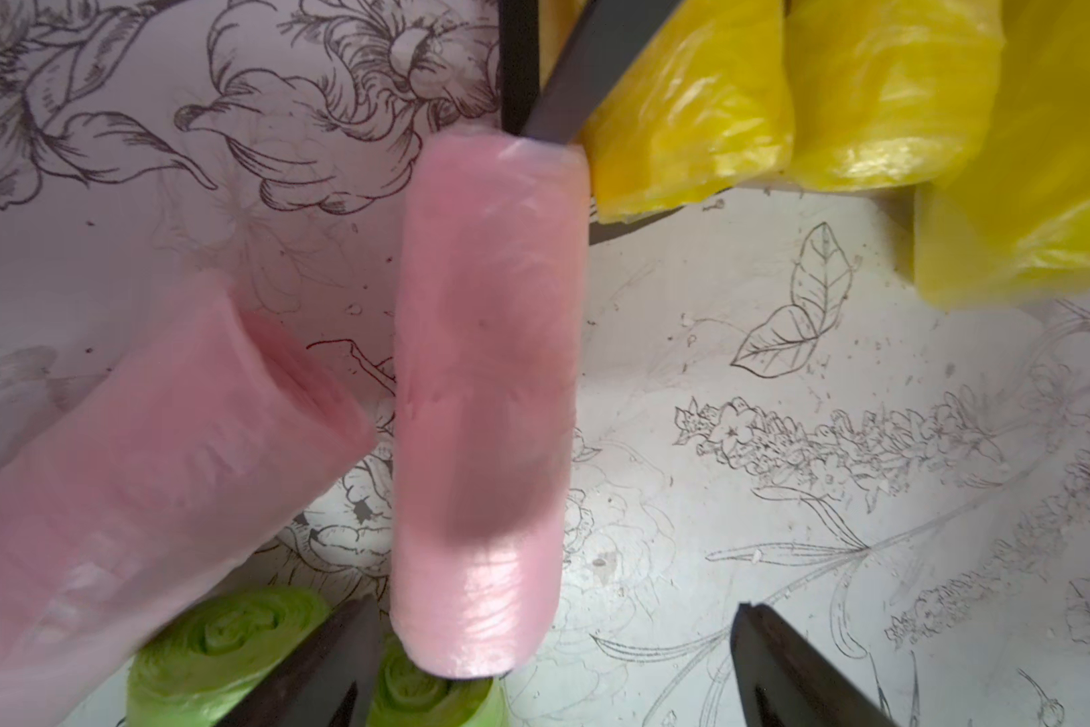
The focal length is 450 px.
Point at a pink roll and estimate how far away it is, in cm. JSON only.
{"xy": [498, 194], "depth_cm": 11.0}
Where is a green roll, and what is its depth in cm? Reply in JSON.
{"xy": [194, 672], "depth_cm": 11.1}
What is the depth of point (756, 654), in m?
0.091
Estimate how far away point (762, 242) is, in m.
0.178
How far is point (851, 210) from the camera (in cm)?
18.6
